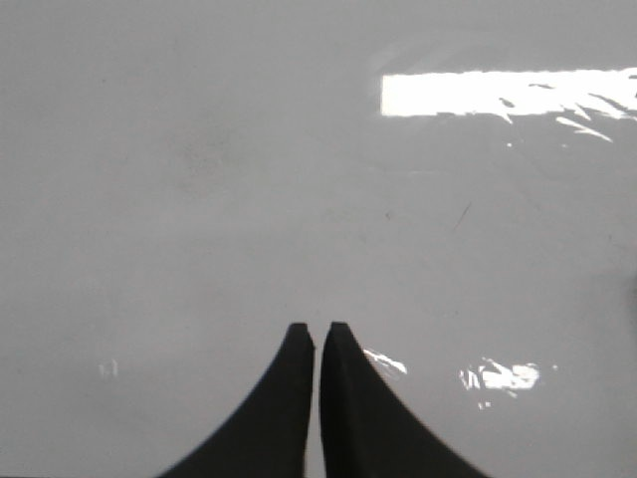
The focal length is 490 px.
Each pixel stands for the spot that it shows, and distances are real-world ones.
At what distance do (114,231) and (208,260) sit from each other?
1.97 inches

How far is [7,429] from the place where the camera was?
235 millimetres

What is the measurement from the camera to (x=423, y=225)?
24.5 centimetres

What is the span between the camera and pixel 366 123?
10.04 inches

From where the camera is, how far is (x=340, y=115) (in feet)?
0.841

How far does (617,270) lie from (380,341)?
0.389 ft

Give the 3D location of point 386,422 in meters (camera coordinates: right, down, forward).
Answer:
(0.010, 0.031, 0.075)

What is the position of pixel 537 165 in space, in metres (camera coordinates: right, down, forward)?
(0.110, -0.027, 0.248)

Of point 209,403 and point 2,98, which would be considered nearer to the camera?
point 209,403

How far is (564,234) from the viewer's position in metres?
0.242

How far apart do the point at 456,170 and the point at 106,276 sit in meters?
0.184

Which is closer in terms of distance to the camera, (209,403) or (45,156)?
(209,403)

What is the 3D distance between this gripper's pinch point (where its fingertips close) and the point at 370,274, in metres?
0.129

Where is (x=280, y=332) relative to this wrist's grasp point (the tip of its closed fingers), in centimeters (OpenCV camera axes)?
(-1.9, 2.2, 12.3)

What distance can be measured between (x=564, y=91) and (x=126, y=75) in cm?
22.9

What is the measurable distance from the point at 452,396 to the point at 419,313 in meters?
0.041

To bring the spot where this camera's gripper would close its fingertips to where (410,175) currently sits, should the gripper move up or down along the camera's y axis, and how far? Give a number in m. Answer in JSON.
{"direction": "up", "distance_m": 0.055}

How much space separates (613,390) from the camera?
9.00 inches

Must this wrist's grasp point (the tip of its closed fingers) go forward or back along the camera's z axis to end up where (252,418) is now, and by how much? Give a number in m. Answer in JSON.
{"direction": "back", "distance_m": 0.042}

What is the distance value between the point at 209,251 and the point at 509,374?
0.511 feet

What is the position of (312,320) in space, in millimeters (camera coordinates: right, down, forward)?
(-3, 49, 240)

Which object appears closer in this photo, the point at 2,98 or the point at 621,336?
the point at 621,336

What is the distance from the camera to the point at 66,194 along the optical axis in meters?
0.254

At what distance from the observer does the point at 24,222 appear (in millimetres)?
252

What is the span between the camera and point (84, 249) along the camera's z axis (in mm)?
249
